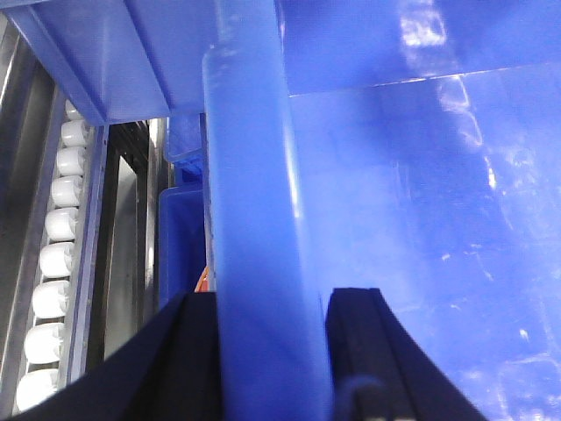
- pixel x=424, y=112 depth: 303mm
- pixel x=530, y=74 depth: 310mm
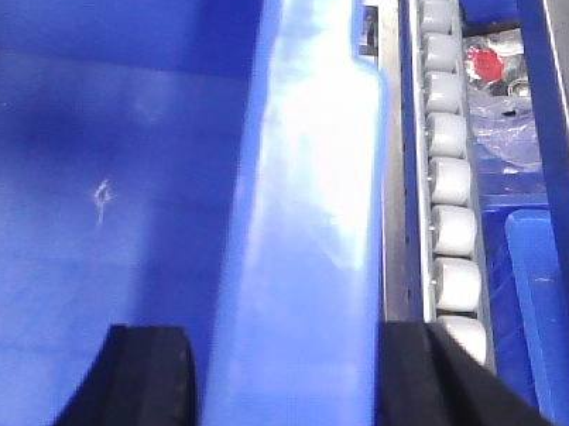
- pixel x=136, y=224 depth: 277mm
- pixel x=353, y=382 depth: 92mm
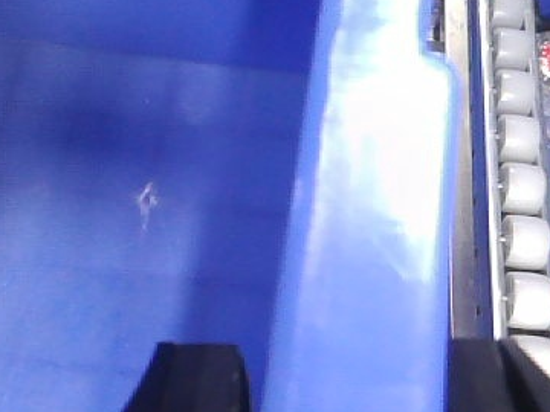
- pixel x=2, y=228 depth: 283mm
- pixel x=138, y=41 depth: 299mm
